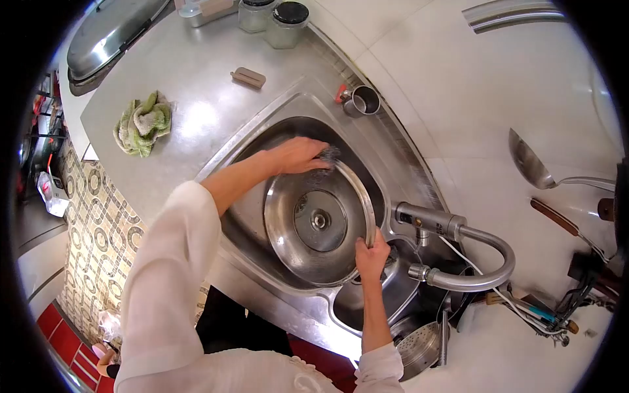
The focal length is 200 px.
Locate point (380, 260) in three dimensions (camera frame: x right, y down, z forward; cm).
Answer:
(11.2, 10.0, 37.2)

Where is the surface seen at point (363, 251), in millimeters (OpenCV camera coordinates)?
(79, 83, 383)

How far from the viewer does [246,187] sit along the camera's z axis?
28.4cm

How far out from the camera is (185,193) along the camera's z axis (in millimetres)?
194

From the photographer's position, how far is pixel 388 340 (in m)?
0.34

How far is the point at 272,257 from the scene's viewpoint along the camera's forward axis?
57.7 cm

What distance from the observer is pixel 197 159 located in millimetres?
351

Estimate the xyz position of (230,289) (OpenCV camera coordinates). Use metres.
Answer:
(-0.219, 0.192, 0.418)

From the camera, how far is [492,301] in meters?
0.47

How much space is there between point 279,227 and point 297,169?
22.7 cm

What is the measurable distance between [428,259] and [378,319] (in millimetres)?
366

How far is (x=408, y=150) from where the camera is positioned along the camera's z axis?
48.4 centimetres

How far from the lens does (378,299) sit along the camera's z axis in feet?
1.21

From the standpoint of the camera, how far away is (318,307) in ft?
1.65
